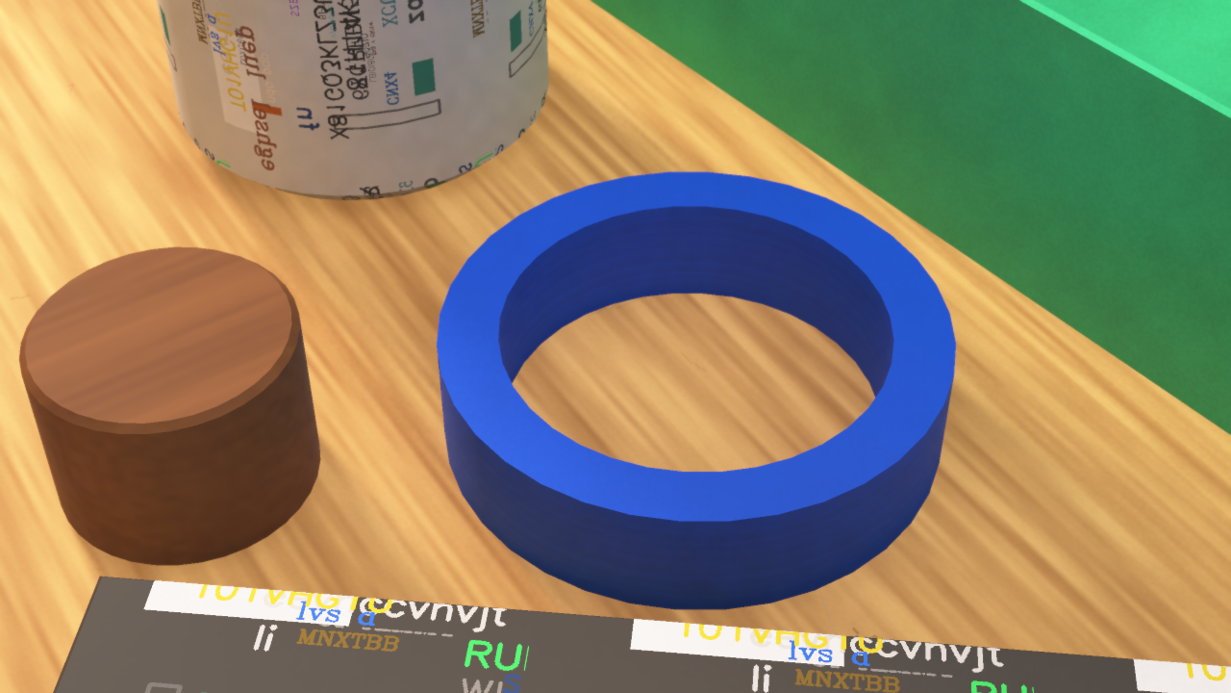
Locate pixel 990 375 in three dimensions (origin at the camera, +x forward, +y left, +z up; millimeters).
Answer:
(382, -77, -6)

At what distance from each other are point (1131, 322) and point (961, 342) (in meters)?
0.04

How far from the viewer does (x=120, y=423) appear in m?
0.32

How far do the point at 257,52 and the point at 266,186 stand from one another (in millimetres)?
44

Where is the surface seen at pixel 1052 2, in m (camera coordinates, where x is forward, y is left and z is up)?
(0.481, -0.113, 0.089)

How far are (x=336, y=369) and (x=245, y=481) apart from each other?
5.3 cm

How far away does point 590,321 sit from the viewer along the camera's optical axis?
0.39 meters

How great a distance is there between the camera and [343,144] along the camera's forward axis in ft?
1.34

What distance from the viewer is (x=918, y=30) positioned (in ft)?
1.28

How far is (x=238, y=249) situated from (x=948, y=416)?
0.16 m

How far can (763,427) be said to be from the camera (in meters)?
0.37

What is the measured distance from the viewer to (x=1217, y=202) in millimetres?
345

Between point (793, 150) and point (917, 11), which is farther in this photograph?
point (793, 150)

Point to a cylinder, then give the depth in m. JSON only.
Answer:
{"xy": [173, 404], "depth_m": 0.323}

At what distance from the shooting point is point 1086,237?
377mm

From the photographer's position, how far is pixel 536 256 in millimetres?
373

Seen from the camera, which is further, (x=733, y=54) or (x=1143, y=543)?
(x=733, y=54)

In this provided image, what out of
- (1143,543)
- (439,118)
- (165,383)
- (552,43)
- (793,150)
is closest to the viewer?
(165,383)
